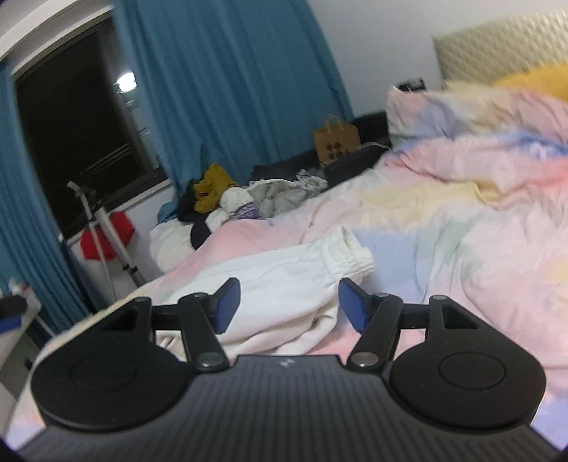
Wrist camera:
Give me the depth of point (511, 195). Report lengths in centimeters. 43.3 centimeters
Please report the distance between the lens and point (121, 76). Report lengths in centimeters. 134.1 centimeters
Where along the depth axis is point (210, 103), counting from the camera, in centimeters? 139.1 centimeters
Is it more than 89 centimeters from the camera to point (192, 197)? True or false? true
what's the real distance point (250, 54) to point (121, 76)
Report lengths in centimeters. 90.8 centimeters
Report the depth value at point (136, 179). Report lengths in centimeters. 154.3 centimeters
